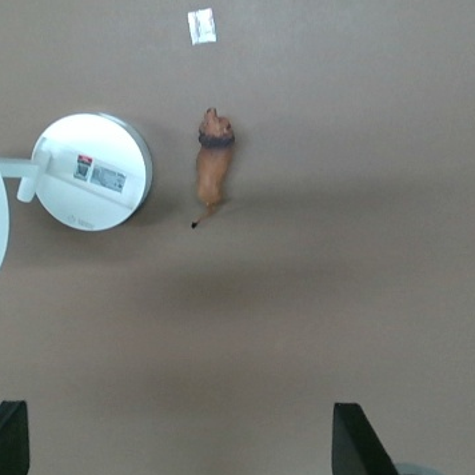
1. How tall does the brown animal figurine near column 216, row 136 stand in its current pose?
Its top is 0.073 metres up.
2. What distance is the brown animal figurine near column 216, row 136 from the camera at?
I'd estimate 0.457 metres.
